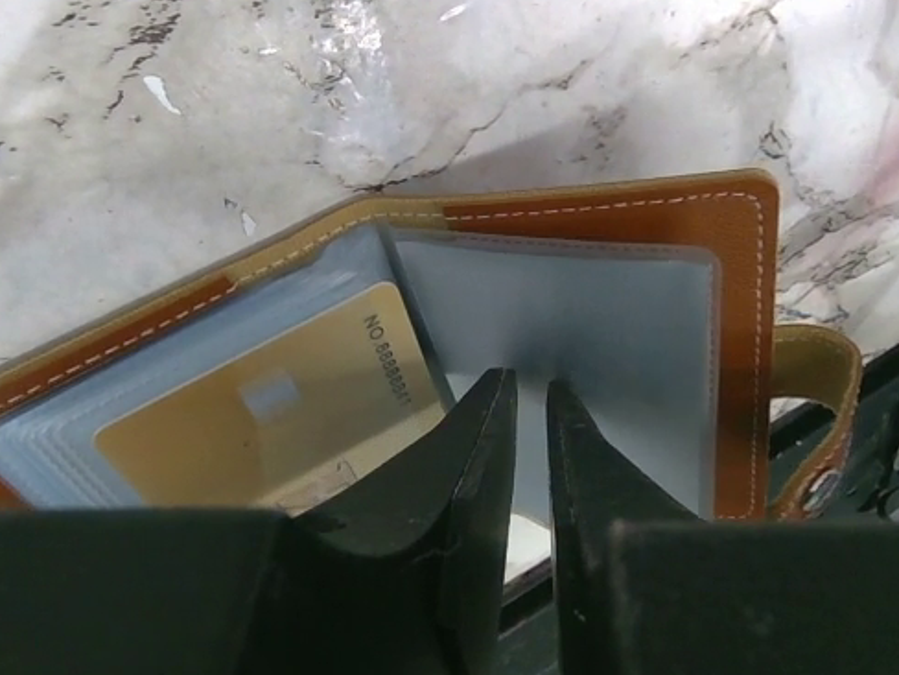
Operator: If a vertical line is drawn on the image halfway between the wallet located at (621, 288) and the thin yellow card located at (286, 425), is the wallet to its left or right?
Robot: right
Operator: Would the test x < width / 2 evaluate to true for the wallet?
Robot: no
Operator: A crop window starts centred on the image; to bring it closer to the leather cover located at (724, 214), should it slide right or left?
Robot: right
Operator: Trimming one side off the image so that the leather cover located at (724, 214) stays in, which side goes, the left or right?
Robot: left
